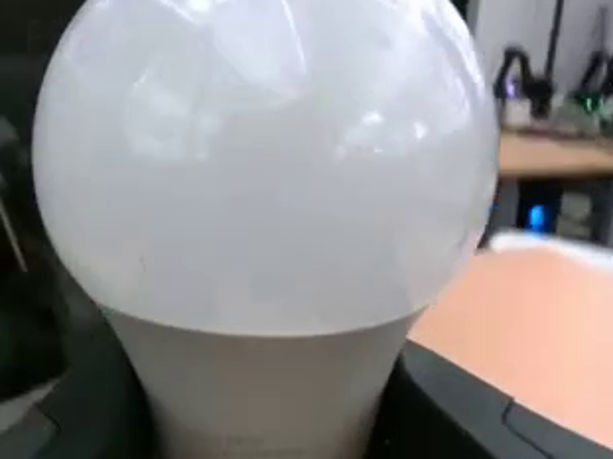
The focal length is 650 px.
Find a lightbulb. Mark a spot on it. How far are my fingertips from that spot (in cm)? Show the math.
Where the fingertips would meet: at (275, 353), depth ≈ 10.9 cm
Lightbulb: at (267, 129), depth ≈ 6.4 cm
Forward = object depth − fingertip depth = 6.4 − 10.9 = -4.5 cm
Right of the fingertips ≈ -0.5 cm
Down from the fingertips ≈ -3.0 cm
Distance = √(forward² + right² + down²) = √((-4.5)² + (-0.5)² + (-3.0)²) = 5.4 cm
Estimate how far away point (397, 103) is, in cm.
6.6
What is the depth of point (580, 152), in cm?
254.7
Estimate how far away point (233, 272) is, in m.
0.067
